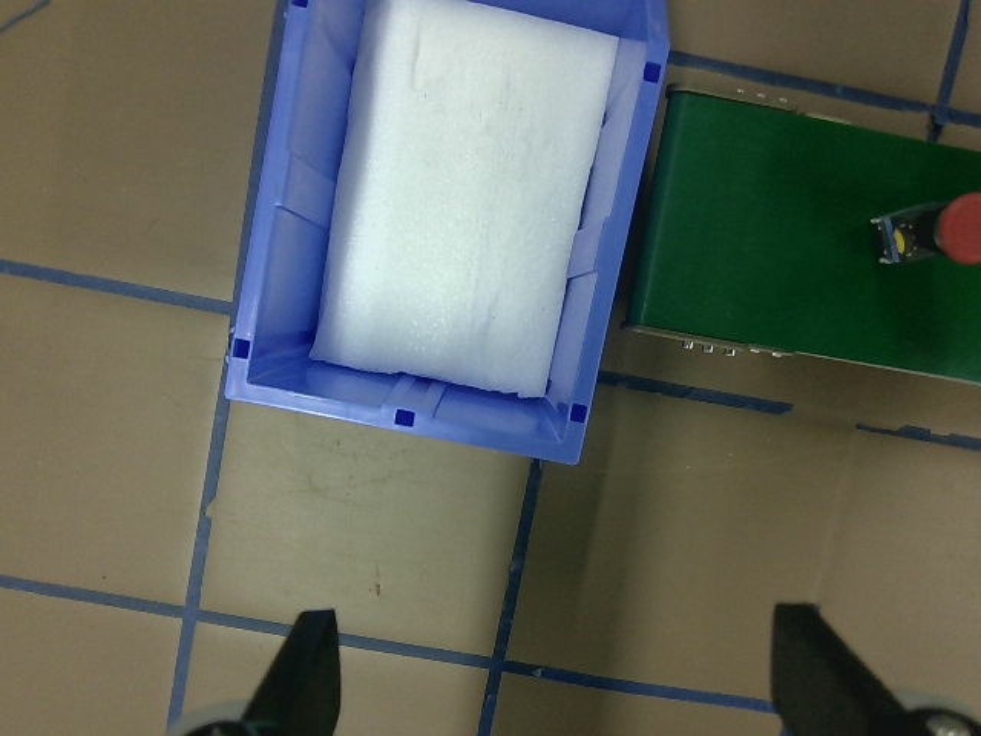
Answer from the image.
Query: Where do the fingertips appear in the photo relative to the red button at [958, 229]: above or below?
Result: Below.
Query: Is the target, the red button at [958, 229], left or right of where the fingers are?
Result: Right.
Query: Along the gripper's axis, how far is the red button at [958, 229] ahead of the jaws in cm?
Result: 25.2 centimeters.
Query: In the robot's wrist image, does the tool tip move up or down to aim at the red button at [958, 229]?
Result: Up.
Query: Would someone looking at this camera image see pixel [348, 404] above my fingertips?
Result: Yes.
